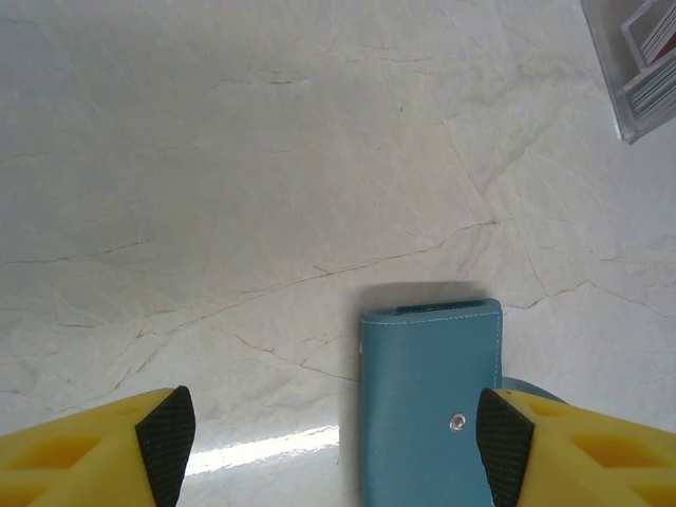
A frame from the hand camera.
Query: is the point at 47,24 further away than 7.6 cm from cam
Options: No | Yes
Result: Yes
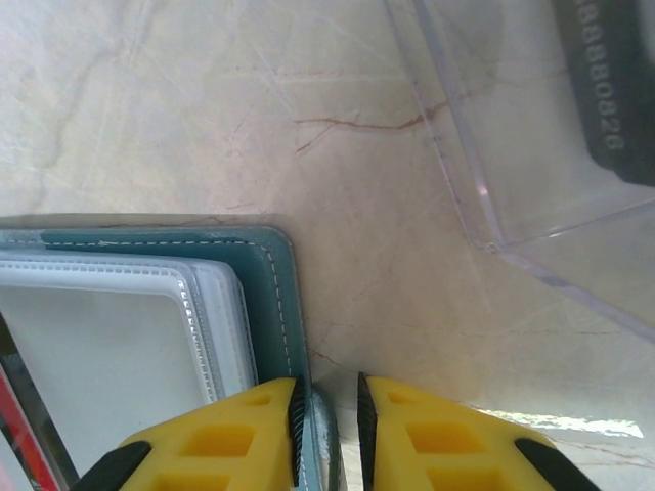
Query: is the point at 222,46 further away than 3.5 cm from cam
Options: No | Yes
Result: Yes
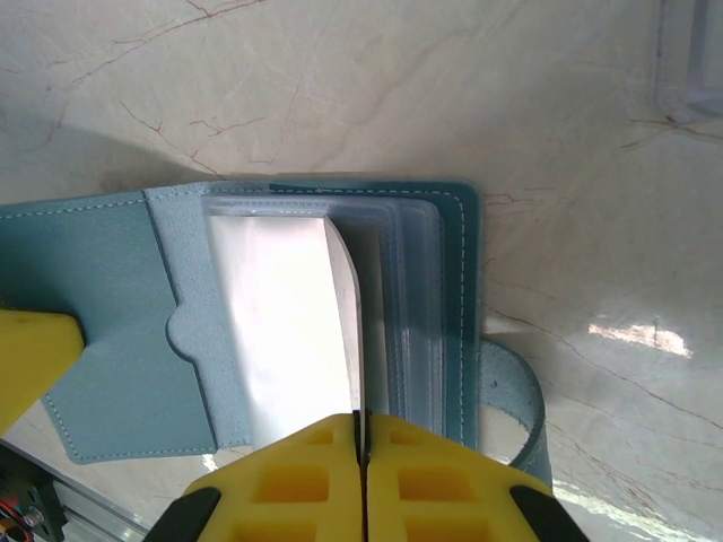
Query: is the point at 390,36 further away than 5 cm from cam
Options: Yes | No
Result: Yes
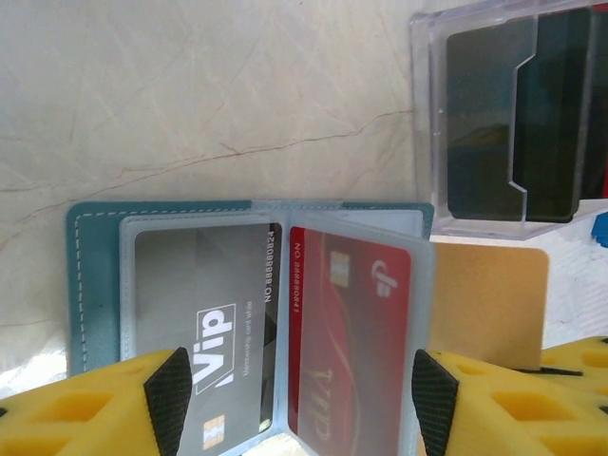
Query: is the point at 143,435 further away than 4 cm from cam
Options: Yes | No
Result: Yes
